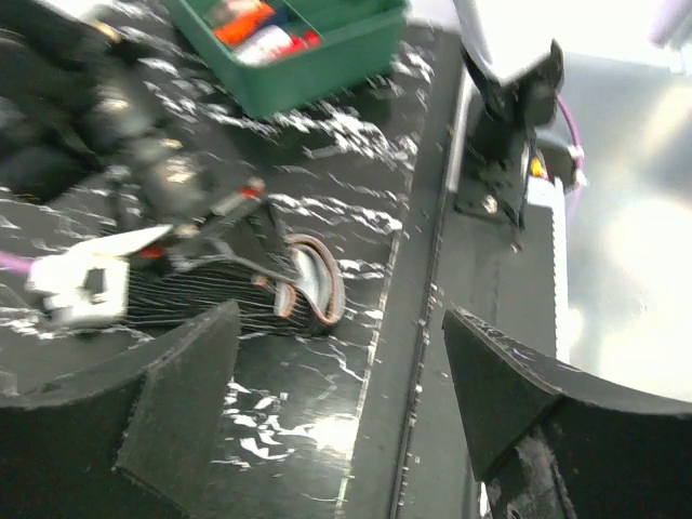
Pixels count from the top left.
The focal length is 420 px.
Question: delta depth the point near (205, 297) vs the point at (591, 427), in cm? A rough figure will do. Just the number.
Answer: 32

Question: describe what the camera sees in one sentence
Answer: A wrist-camera view of open black gripper jaws over a black marble-patterned surface, with a dark striped fabric-like bundle, part of another robot arm and a green bin holding colorful items.

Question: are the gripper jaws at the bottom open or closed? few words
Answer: Open, spread wide apart

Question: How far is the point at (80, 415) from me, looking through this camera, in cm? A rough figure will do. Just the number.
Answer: 6

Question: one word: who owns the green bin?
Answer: Unknown

